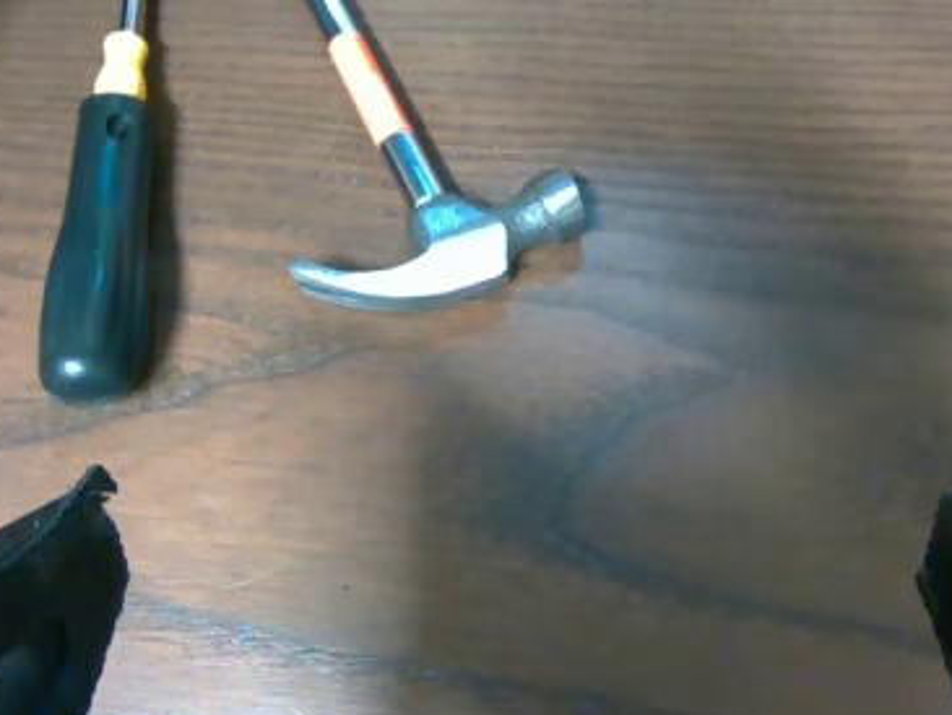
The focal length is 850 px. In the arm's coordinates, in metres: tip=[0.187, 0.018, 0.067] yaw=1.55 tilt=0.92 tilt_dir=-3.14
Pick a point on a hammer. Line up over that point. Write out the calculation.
Hammer: pixel (381, 115)
Spot straight below the gripper: (527, 625)
Gap right in the picture ≈ -0.035 m
Gap up in the picture ≈ 0.115 m
Picture right, in the arm's axes = (cos(yaw), sin(yaw)) = (cos(1.55), sin(1.55)) = (0.021, 1.000)
Picture up, in the arm's axes = (-sin(yaw), cos(yaw)) = (-1.000, 0.021)
Move = gap right × picture right + gap up × picture up = -0.035 × (0.021, 1.000) + 0.115 × (-1.000, 0.021) = (-0.116, -0.033) m
Target = tip + move = (0.187, 0.018) + (-0.116, -0.033) = (0.071, -0.015) m
Length of the move = √((-0.116)² + (-0.033)²) = 0.121 m
Lined up already (within 0.02 m)? 0.121 ≥ 0.02, so no
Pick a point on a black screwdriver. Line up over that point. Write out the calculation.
Black screwdriver: pixel (110, 222)
Spot straight below the gripper: (527, 625)
Gap right in the picture ≈ -0.094 m
Gap up in the picture ≈ 0.082 m
Picture right, in the arm's axes = (cos(yaw), sin(yaw)) = (cos(1.55), sin(1.55)) = (0.021, 1.000)
Picture up, in the arm's axes = (-sin(yaw), cos(yaw)) = (-1.000, 0.021)
Move = gap right × picture right + gap up × picture up = -0.094 × (0.021, 1.000) + 0.082 × (-1.000, 0.021) = (-0.084, -0.092) m
Target = tip + move = (0.187, 0.018) + (-0.084, -0.092) = (0.103, -0.074) m
Length of the move = √((-0.084)² + (-0.092)²) = 0.125 m
Lined up already (within 0.02 m)? 0.125 ≥ 0.02, so no
